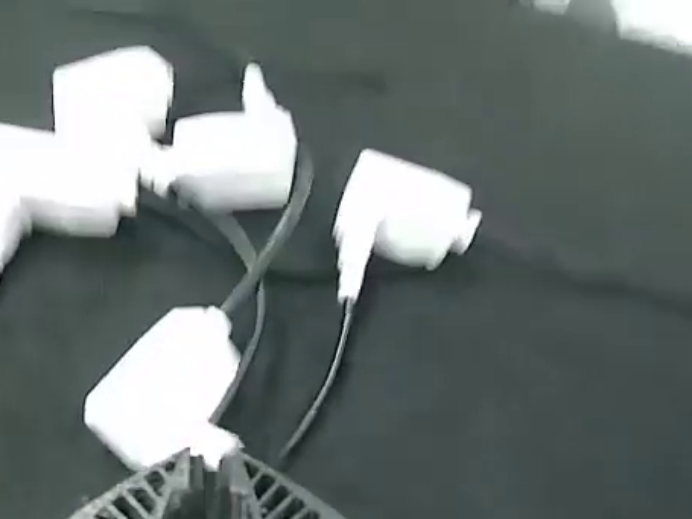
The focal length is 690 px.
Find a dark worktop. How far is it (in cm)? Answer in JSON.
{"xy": [568, 455], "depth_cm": 25.1}
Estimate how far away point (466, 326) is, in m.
0.271
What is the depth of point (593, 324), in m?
0.279
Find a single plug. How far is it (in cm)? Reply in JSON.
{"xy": [403, 215], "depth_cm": 27.1}
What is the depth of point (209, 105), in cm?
30.8
